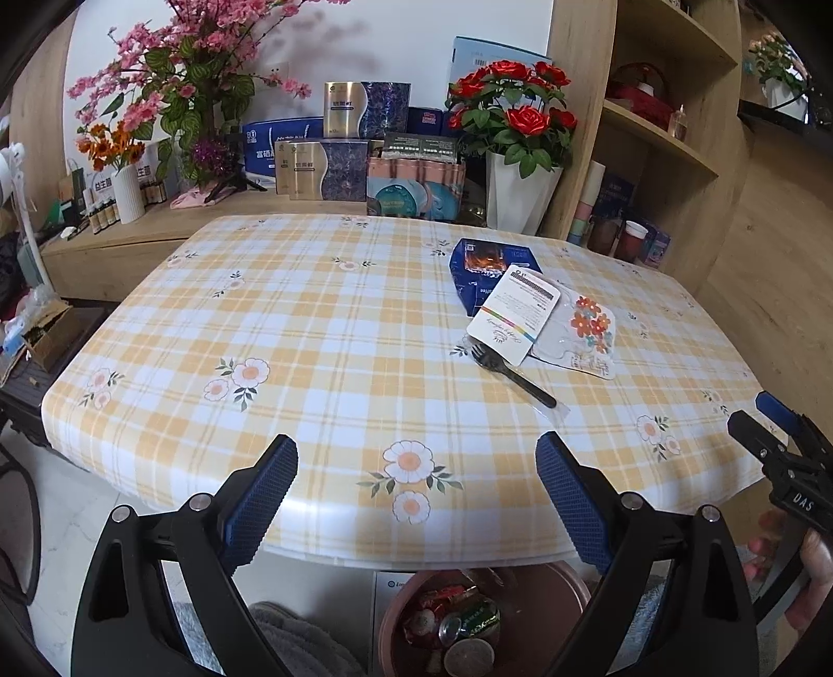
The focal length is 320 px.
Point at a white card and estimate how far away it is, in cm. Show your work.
Position in the image: (516, 311)
Edge pixels: (489, 294), (541, 330)
Apparent span = √((541 - 489)² + (330 - 294)²) = 63 px
Real span ≈ 7.0 cm
Distance = focal length × real span / apparent span = 320 × 7.0 / 63 = 35.6 cm
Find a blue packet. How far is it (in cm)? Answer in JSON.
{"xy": [478, 264], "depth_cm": 45.3}
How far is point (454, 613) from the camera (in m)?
0.384
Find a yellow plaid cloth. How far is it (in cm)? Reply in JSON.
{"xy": [322, 332], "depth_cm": 33.5}
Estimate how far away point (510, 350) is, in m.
0.327
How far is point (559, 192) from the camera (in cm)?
61.5
